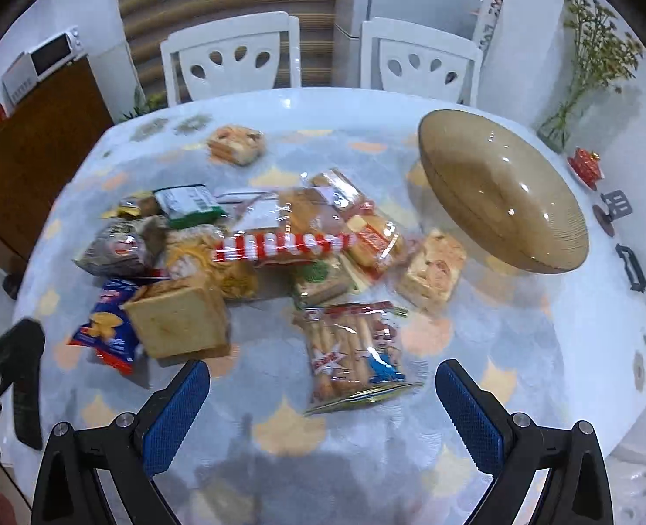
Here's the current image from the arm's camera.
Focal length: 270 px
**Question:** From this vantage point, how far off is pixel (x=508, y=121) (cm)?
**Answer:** Roughly 51.4 centimetres.

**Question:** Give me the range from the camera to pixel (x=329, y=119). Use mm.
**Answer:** The camera is 408 millimetres from pixel (x=329, y=119).

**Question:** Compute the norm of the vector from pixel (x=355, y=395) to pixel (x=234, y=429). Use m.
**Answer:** Around 0.101 metres, point to point.

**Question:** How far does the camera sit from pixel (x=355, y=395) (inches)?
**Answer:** About 6.7 inches from the camera.

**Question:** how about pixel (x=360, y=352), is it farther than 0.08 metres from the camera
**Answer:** yes

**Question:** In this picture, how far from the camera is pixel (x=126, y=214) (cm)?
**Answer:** Approximately 22.1 centimetres.

